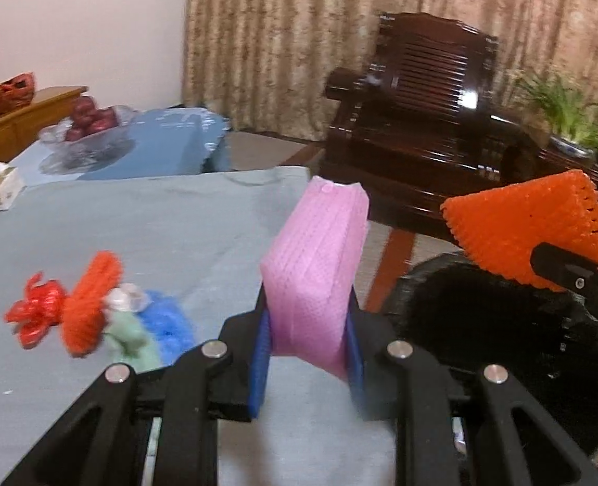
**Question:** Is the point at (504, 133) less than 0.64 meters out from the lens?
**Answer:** Nope.

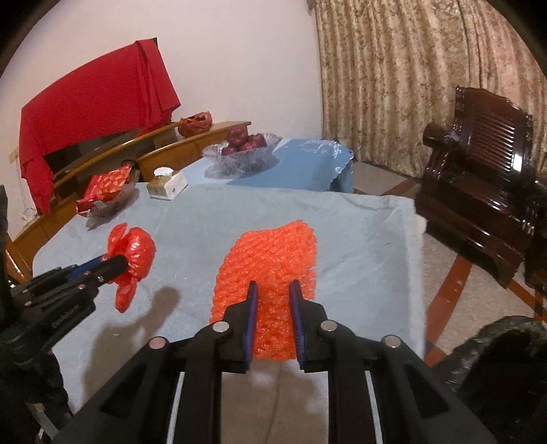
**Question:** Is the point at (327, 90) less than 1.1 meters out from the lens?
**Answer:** Nope.

